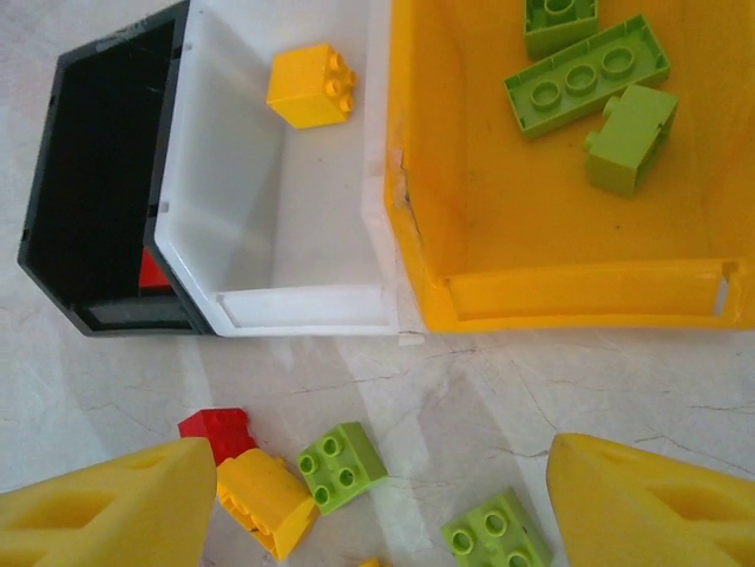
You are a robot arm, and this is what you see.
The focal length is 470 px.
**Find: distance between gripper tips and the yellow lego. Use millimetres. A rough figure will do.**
223

